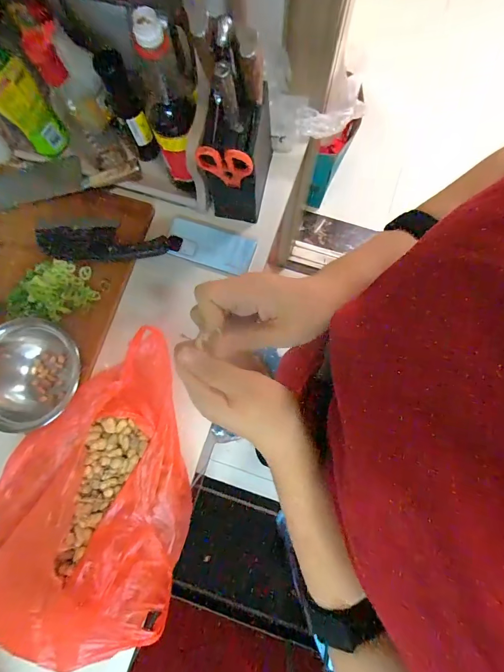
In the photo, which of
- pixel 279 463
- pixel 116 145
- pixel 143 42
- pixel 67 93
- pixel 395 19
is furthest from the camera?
pixel 395 19

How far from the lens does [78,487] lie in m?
0.509

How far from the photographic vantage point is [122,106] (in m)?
0.572

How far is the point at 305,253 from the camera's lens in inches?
56.87

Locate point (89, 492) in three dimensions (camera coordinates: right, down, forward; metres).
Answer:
(-0.242, 0.234, 0.513)

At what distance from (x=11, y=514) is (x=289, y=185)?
28.01 inches

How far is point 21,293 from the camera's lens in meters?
0.606

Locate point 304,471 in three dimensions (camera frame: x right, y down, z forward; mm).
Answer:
(39, 99, 251)

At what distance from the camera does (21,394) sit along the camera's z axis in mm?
548

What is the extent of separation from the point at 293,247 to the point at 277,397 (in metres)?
1.265

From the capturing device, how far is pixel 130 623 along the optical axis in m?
0.446

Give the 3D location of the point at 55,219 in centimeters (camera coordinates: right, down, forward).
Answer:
(-37.5, -22.3, 65.3)

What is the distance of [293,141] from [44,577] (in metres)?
0.806

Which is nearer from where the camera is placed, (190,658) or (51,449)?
(51,449)

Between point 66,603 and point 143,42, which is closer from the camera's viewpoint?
point 143,42

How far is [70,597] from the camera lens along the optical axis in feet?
1.507

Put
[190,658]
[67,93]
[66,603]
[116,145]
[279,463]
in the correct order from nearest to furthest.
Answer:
[279,463] < [66,603] < [67,93] < [116,145] < [190,658]

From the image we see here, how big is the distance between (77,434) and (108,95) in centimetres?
53.7

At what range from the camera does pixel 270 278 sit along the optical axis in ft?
0.889

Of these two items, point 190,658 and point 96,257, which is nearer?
point 96,257

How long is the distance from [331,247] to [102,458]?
1.253 metres

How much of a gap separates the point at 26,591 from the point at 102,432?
214 millimetres

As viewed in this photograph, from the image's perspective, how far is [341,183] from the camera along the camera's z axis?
200.4 centimetres
